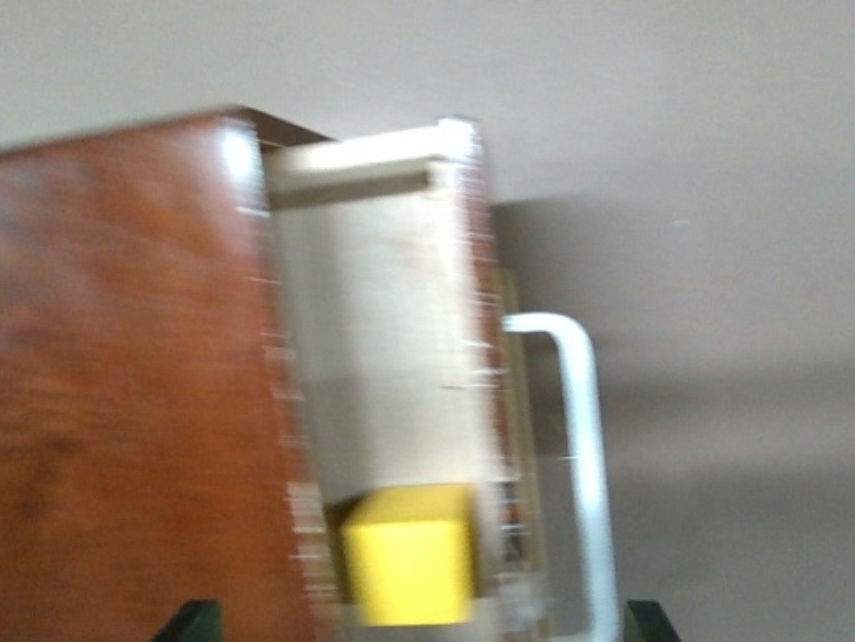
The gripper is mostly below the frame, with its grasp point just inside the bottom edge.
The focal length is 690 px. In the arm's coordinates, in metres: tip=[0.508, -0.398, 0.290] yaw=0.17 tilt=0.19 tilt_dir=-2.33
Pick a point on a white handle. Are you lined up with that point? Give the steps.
White handle: pixel (577, 484)
Going straight down, the gripper lands at: (485, 456)
Gap right in the picture ≈ 0.037 m
Gap up in the picture ≈ -0.084 m
Picture right, in the arm's axes = (cos(yaw), sin(yaw)) = (cos(0.17), sin(0.17)) = (0.986, 0.169)
Picture up, in the arm's axes = (-sin(yaw), cos(yaw)) = (-0.169, 0.986)
Move = gap right * picture right + gap up * picture up = 0.037 * (0.986, 0.169) + (-0.084) * (-0.169, 0.986) = (0.051, -0.077) m
Target = tip + move = (0.508, -0.398) + (0.051, -0.077) = (0.559, -0.475) m
Distance to move = sqrt(0.051^2 + (-0.077)^2) = 0.092 m
Lined up (within 0.02 m)? 0.092 >= 0.02, so no
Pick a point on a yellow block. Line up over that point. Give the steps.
Yellow block: pixel (409, 556)
Going straight down, the gripper lands at: (485, 456)
Gap right in the picture ≈ -0.035 m
Gap up in the picture ≈ -0.051 m
Picture right, in the arm's axes = (cos(yaw), sin(yaw)) = (cos(0.17), sin(0.17)) = (0.986, 0.169)
Picture up, in the arm's axes = (-sin(yaw), cos(yaw)) = (-0.169, 0.986)
Move = gap right * picture right + gap up * picture up = -0.035 * (0.986, 0.169) + (-0.051) * (-0.169, 0.986) = (-0.026, -0.056) m
Target = tip + move = (0.508, -0.398) + (-0.026, -0.056) = (0.482, -0.454) m
Distance to move = sqrt((-0.026)^2 + (-0.056)^2) = 0.062 m
Already lined up (within 0.02 m)? 0.062 >= 0.02, so no
